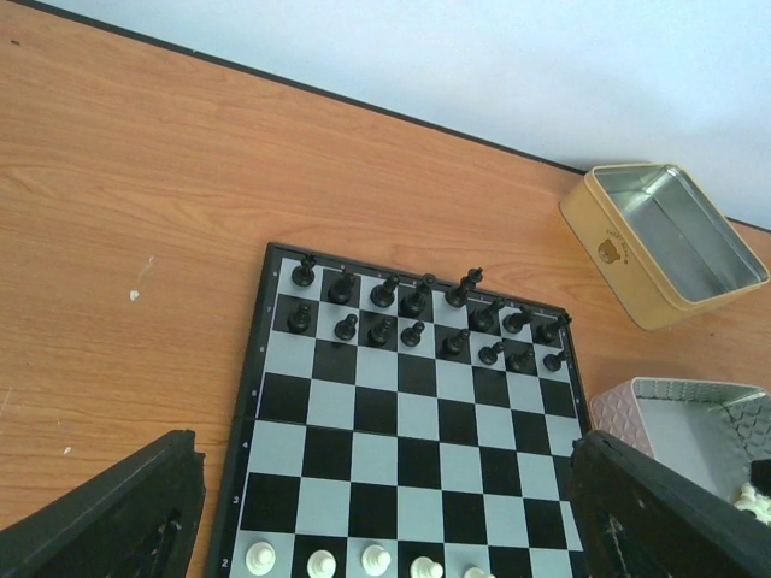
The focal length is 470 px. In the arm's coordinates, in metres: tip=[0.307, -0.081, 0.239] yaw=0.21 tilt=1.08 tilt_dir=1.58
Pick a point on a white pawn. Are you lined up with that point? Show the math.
White pawn: at (260, 556)
Going straight down, the gripper lands at: (257, 559)
Error right in the image ~ 0.002 m
Error up in the image ~ 0.001 m
Image right, in the arm's axes = (cos(yaw), sin(yaw)) = (cos(0.21), sin(0.21)) = (0.978, 0.208)
Image up, in the arm's axes = (-sin(yaw), cos(yaw)) = (-0.208, 0.978)
Move = error right * image right + error up * image up = 0.002 * (0.978, 0.208) + 0.001 * (-0.208, 0.978) = (0.002, 0.001) m
Target = tip + move = (0.307, -0.081) + (0.002, 0.001) = (0.309, -0.080) m
Length of the move = sqrt(0.002**2 + 0.001**2) = 0.002 m
Lined up (within 0.02 m)? 0.002 < 0.02, so yes
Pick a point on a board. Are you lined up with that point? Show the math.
Board: at (418, 450)
Going straight down, the gripper lands at: (257, 559)
Error right in the image ~ 0.100 m
Error up in the image ~ 0.069 m
Image right, in the arm's axes = (cos(yaw), sin(yaw)) = (cos(0.21), sin(0.21)) = (0.978, 0.208)
Image up, in the arm's axes = (-sin(yaw), cos(yaw)) = (-0.208, 0.978)
Move = error right * image right + error up * image up = 0.100 * (0.978, 0.208) + 0.069 * (-0.208, 0.978) = (0.083, 0.088) m
Target = tip + move = (0.307, -0.081) + (0.083, 0.088) = (0.390, 0.007) m
Length of the move = sqrt(0.083**2 + 0.088**2) = 0.121 m
Lined up (within 0.02 m)? 0.121 >= 0.02, so no
